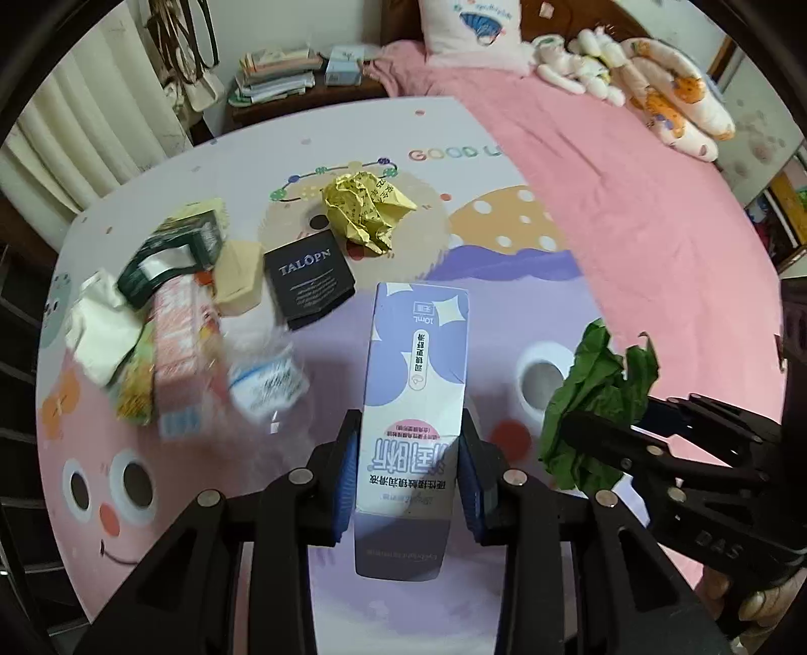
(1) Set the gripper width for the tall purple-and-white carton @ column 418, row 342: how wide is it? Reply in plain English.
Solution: roughly 1.3 inches
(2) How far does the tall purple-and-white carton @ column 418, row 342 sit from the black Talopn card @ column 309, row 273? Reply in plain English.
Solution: Approximately 6.0 inches.
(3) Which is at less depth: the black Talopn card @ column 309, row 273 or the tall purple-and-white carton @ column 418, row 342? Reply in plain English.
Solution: The tall purple-and-white carton is in front.
